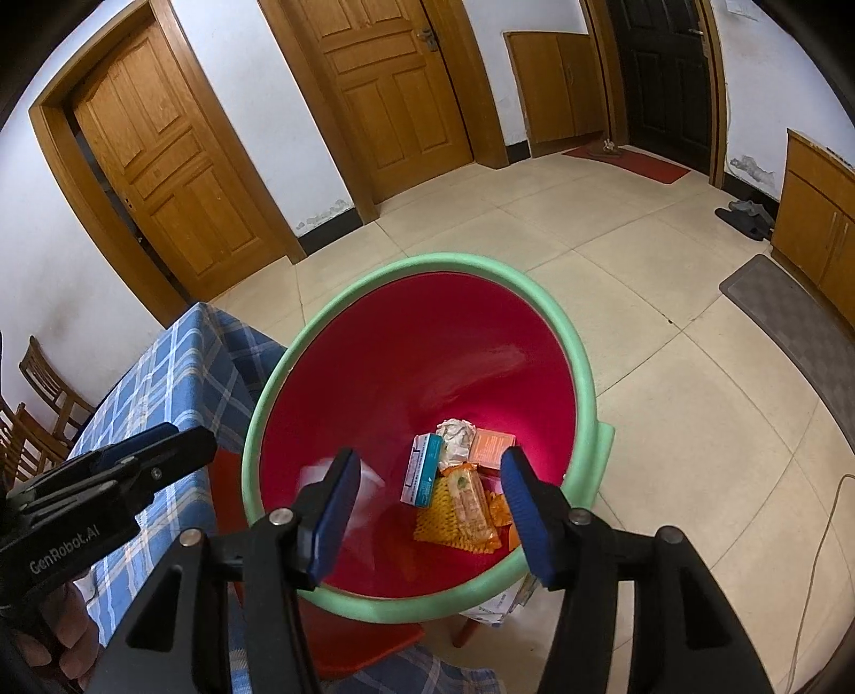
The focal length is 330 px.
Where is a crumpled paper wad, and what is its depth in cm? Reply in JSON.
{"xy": [455, 430], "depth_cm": 39.1}
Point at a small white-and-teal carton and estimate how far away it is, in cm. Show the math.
Pixel: (422, 470)
Edges: (413, 506), (430, 433)
Apparent size = √((430 - 413)² + (506 - 433)²) = 75 px
Physical size ≈ 9.0 cm
Distance = focal length × physical size / apparent size = 330 × 9.0 / 75 = 39.6 cm
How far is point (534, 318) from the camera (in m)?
0.204
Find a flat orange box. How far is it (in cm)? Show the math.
Pixel: (492, 449)
Edges: (486, 467), (496, 431)
Apparent size = √((496 - 486)² + (467 - 431)²) = 37 px
Physical size ≈ 4.3 cm
Distance = focal length × physical size / apparent size = 330 × 4.3 / 37 = 38.4 cm
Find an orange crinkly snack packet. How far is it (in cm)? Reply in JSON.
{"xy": [468, 510], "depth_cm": 33.6}
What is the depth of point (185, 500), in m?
0.166
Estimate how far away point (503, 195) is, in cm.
146.3
